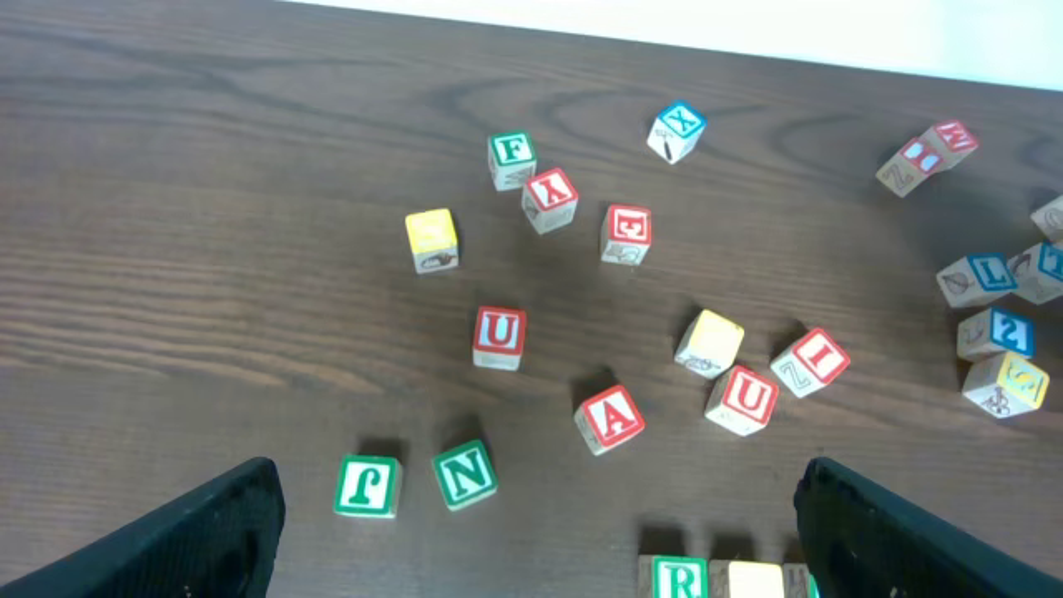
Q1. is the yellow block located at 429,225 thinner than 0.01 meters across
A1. No

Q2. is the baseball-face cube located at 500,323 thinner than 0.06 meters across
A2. Yes

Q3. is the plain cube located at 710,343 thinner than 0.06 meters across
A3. Yes

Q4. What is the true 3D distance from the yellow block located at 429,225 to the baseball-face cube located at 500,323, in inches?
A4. Approximately 3.3 inches

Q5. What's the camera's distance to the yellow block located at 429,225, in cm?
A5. Approximately 36.1 centimeters

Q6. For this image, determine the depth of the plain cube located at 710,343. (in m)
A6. Approximately 0.346 meters

